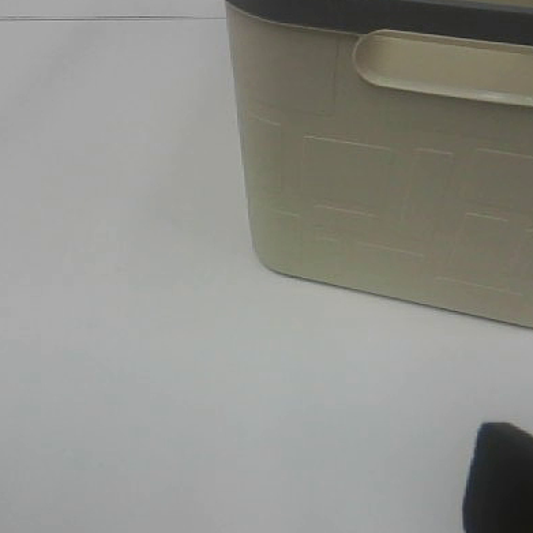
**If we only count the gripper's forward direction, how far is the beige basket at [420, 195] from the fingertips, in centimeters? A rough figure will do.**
26

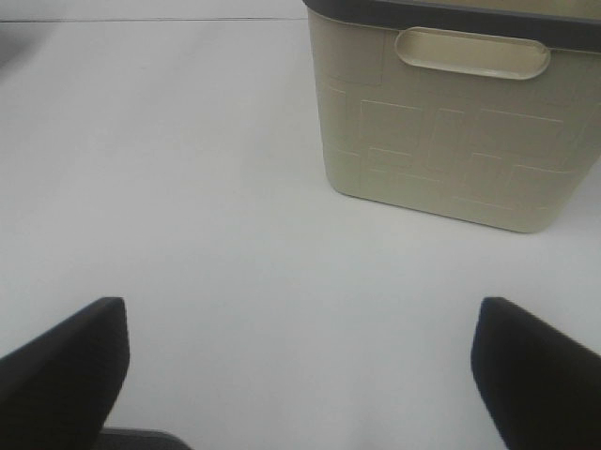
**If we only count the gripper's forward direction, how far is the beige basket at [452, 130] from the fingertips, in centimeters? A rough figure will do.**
25

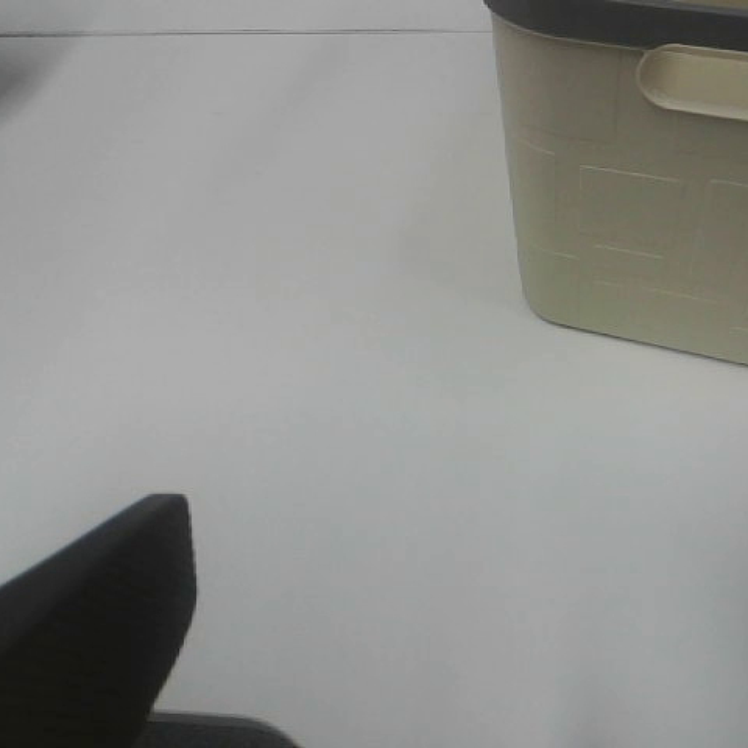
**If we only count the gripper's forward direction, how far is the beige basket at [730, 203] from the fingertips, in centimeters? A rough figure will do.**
24

